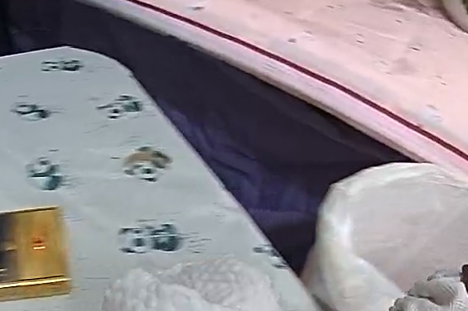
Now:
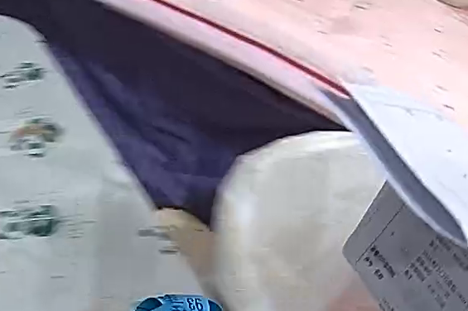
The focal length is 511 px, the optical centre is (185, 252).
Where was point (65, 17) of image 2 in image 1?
[134, 55]
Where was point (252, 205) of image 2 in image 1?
[349, 225]
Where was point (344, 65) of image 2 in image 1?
[410, 103]
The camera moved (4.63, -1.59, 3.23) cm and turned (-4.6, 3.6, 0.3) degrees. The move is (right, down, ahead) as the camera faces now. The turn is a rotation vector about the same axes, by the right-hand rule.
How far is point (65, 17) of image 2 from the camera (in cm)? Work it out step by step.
In image 1: (134, 55)
Lens distortion: too large to triangulate
Estimated depth ≈ 64.1 cm
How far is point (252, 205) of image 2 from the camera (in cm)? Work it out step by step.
In image 1: (349, 225)
Lens distortion: too large to triangulate
Estimated depth ≈ 28.6 cm
